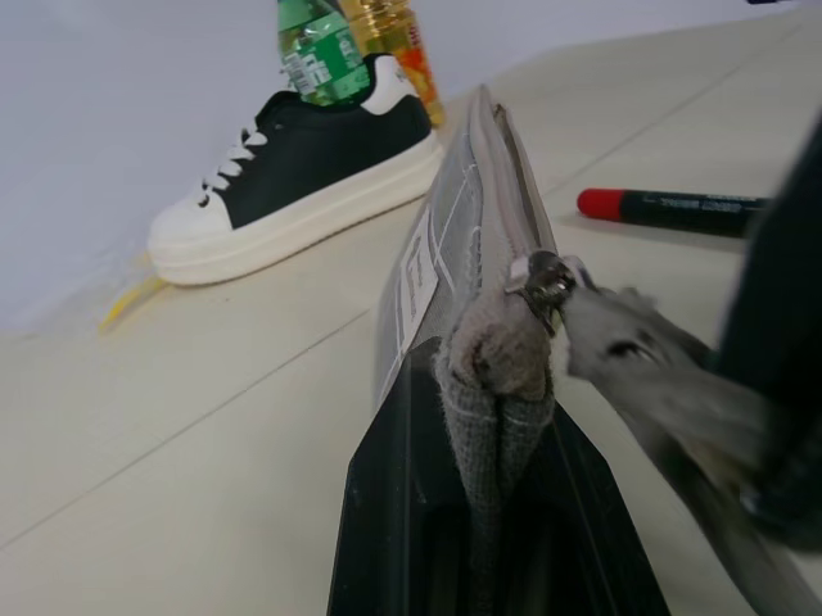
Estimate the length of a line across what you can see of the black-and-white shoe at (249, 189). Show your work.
Actual size ≈ 24.6 cm
Edges: (149, 236), (423, 110)
Size in the image = √((423 − 149)² + (236 − 110)²) = 302 px
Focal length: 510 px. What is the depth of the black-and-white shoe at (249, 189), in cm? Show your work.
Depth = focal length × actual size ÷ size in the image = 510 × 24.6 ÷ 302 = 41.5 cm
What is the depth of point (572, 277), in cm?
6.6
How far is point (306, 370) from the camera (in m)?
0.267
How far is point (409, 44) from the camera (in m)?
0.569
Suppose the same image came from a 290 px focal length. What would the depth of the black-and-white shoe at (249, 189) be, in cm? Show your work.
Depth = focal length × actual size ÷ size in the image = 290 × 24.6 ÷ 302 = 23.6 cm
